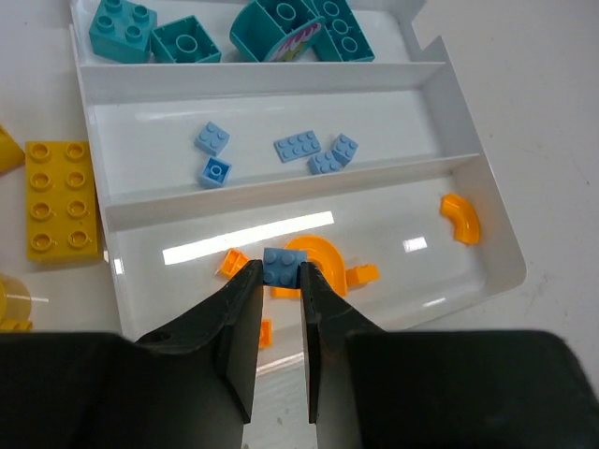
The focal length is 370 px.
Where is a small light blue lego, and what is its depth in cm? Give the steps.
Position in the image: (282, 262)
Opposite edges: (282, 286), (285, 250)
Apparent span = sqrt((285 - 282)^2 + (286 - 250)^2) = 36 px
Physical span ≈ 1.5 cm
Depth = focal length * physical span / apparent span = 370 * 1.5 / 36 = 15.4 cm
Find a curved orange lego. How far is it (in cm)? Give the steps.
Position in the image: (456, 208)
Opposite edges: (448, 194), (475, 243)
Apparent span = sqrt((475 - 448)^2 + (243 - 194)^2) = 56 px
Physical span ≈ 4.4 cm
Depth = focal length * physical span / apparent span = 370 * 4.4 / 56 = 29.1 cm
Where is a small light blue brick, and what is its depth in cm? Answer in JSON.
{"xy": [300, 145], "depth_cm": 26.0}
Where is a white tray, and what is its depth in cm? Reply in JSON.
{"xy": [398, 103], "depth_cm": 30.5}
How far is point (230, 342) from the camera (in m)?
0.073
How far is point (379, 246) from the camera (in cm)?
26.5
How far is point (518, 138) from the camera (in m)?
0.348
